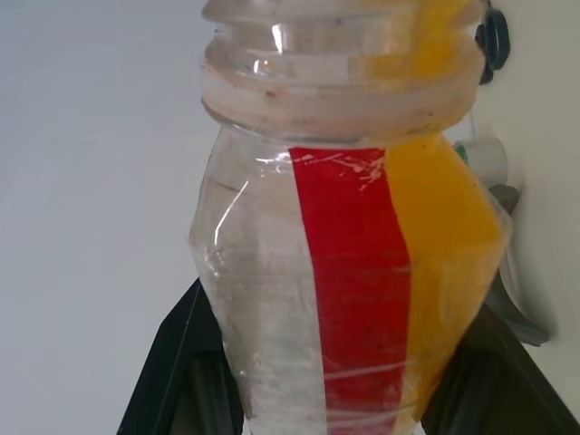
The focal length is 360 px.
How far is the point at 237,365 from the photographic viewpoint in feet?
0.22

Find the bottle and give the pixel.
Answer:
[349, 272]

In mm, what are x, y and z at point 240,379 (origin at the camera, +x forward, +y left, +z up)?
(69, 9, -30)

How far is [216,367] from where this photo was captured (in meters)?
0.06

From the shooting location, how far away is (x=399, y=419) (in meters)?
0.07

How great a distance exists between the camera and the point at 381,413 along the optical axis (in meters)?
0.07

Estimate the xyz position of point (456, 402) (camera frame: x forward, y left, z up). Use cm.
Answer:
(6.4, -3.0, -3.3)

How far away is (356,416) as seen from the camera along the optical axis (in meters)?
0.07

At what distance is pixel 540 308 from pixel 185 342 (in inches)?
16.79

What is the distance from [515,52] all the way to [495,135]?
0.300ft

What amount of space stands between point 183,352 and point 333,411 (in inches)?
1.15

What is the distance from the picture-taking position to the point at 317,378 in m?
0.06

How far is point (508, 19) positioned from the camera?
1.214ft

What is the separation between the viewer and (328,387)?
6.4 cm
